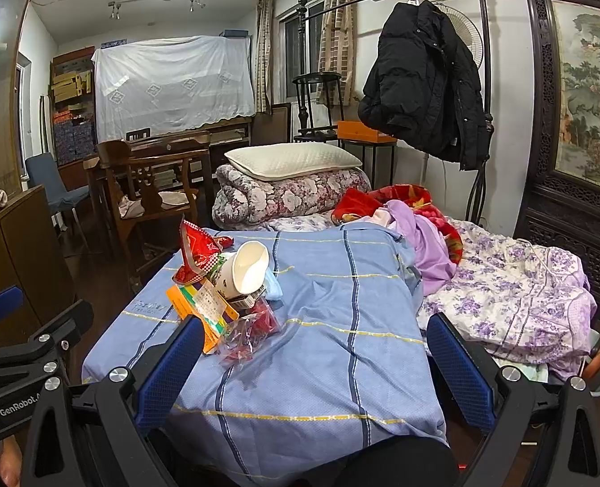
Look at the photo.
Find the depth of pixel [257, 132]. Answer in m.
Close to 3.278 m.
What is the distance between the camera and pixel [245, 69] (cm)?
The depth is 298.5 cm.
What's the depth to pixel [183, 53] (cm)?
Its depth is about 249.8 cm.
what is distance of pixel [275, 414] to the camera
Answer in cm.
Close to 25.9 cm.
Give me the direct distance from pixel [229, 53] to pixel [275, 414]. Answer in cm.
My estimate is 372.8 cm.
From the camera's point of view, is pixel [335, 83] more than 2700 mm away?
no
